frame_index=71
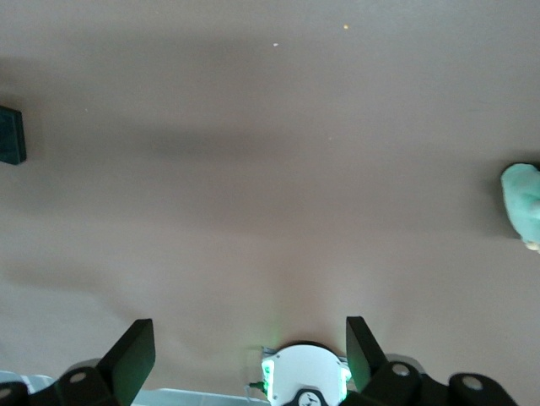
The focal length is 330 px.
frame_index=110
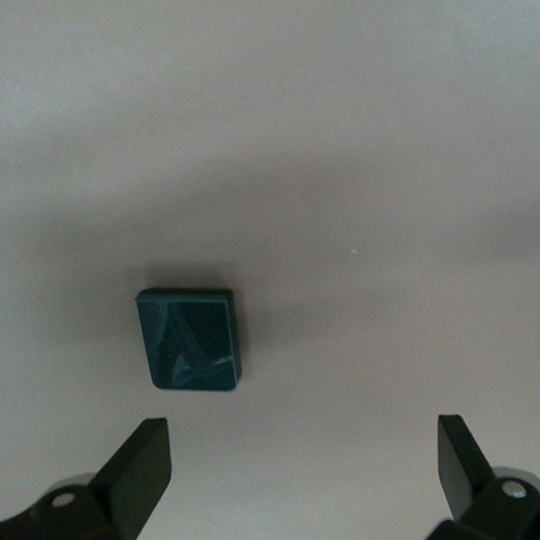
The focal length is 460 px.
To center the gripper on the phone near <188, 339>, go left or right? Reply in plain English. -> It's left for the phone near <188, 339>.
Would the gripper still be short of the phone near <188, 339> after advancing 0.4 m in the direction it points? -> no
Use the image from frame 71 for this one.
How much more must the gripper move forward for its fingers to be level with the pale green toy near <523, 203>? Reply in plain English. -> The pale green toy near <523, 203> is 0.236 m ahead.
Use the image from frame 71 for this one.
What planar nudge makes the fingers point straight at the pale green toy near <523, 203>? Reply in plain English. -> 0.323 m to the right and 0.033 m up, then it's aligned.
